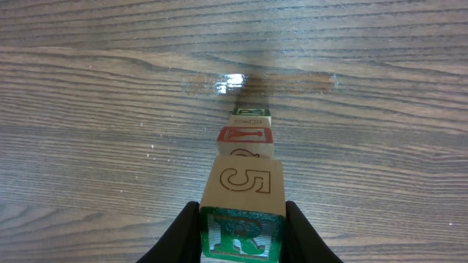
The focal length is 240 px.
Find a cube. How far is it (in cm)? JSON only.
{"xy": [243, 204], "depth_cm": 8.2}
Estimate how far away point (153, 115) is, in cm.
21.4
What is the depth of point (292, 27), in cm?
18.5
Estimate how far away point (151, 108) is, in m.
0.212
